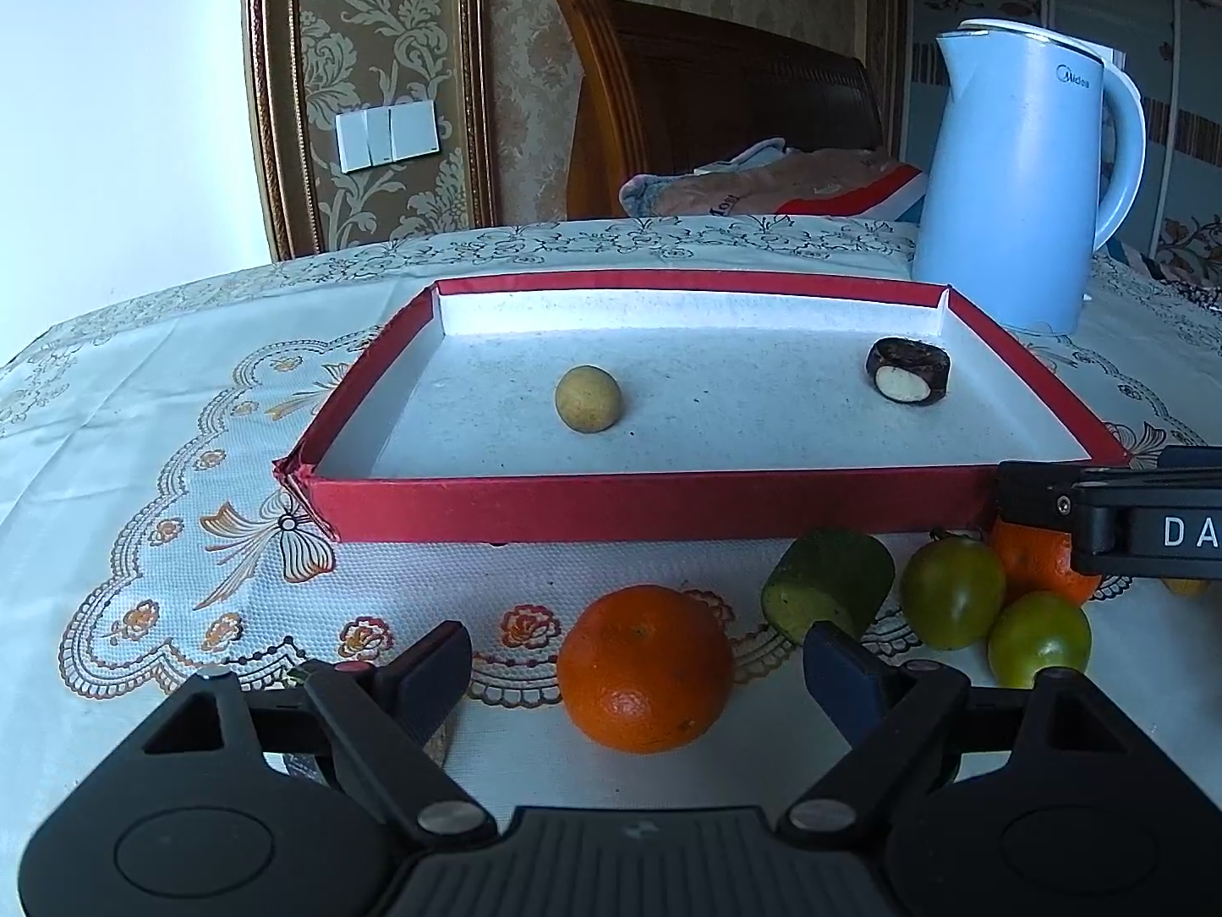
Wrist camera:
Prompt: 1 centimetre: is the small tan round fruit at pixel [586, 391] wider than that? Answer yes or no.
Response: Yes

Prompt: how far apart the small tan round fruit at pixel [586, 391] and the pale blue kettle at pixel [1014, 227]
Measure in cm. Roughly is fine.
Response: About 34 centimetres

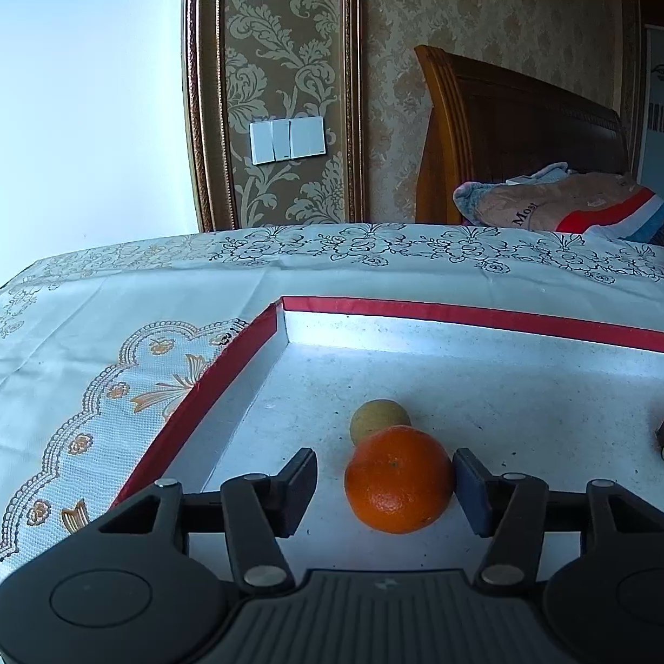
Prompt: 2.2 centimetres: is the orange at pixel [399, 479] wider than that? Answer yes or no.
Response: Yes

Prompt: how far apart the orange at pixel [399, 479] and the small yellow fruit at pixel [376, 416]
Measure in cm. Roughly is fine.
Response: About 5 centimetres

